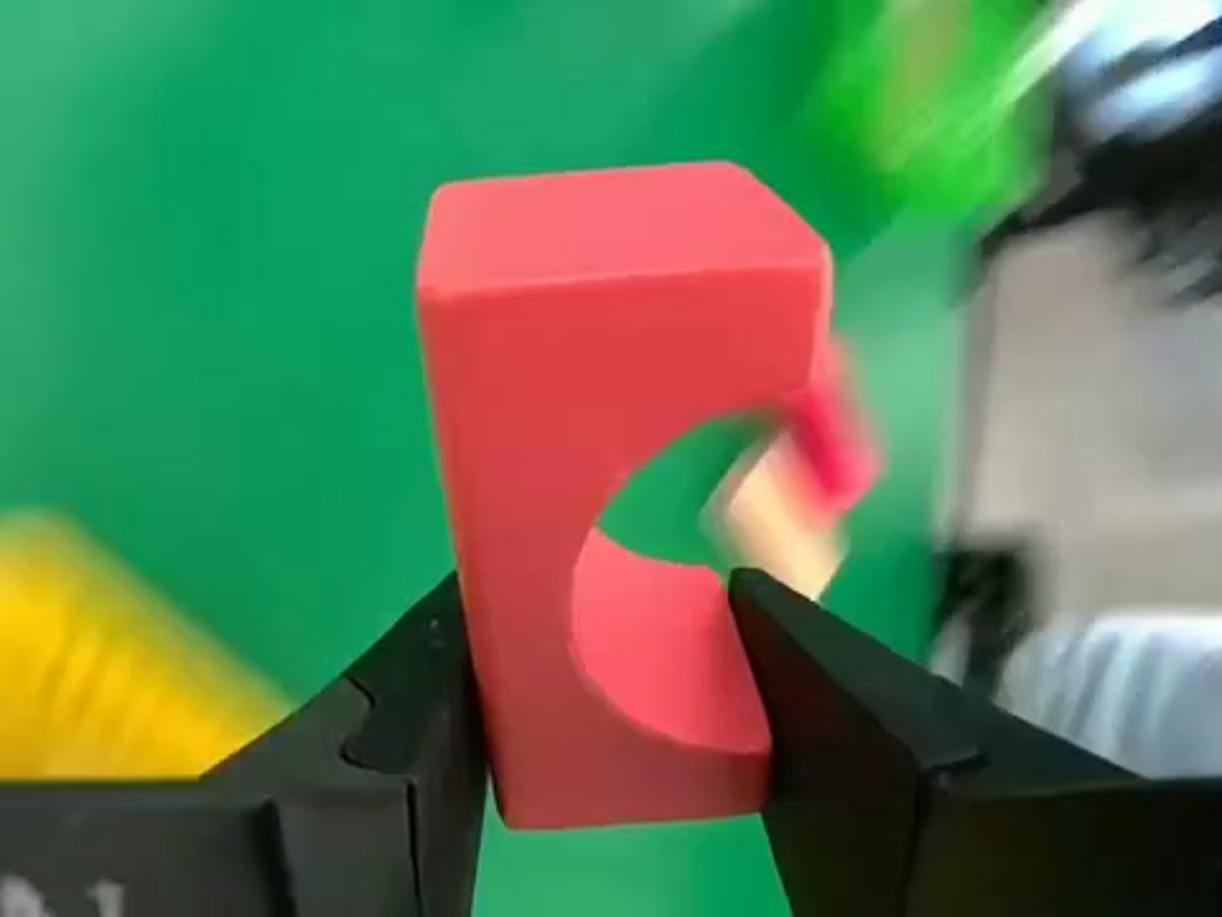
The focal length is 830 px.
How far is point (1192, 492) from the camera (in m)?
2.323
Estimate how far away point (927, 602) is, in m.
0.418
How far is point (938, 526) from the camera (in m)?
0.445
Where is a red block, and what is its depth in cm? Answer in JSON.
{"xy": [622, 289], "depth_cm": 5.7}
